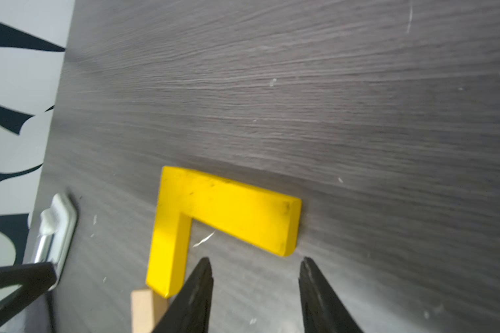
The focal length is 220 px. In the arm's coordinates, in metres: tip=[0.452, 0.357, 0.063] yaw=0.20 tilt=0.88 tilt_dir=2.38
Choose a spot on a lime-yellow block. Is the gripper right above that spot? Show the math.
Lime-yellow block: at (256, 214)
Going straight down, the gripper lands at: (294, 252)
Error right in the picture ≈ -0.022 m
Error up in the picture ≈ 0.018 m
Picture right, in the arm's axes = (cos(yaw), sin(yaw)) = (cos(0.20), sin(0.20)) = (0.980, 0.199)
Picture up, in the arm's axes = (-sin(yaw), cos(yaw)) = (-0.199, 0.980)
Move = error right × picture right + error up × picture up = -0.022 × (0.980, 0.199) + 0.018 × (-0.199, 0.980) = (-0.025, 0.013) m
Target = tip + move = (0.452, 0.357) + (-0.025, 0.013) = (0.427, 0.370) m
Distance to move = √((-0.025)² + 0.013²) = 0.028 m
Lined up (within 0.02 m)? 0.028 ≥ 0.02, so no
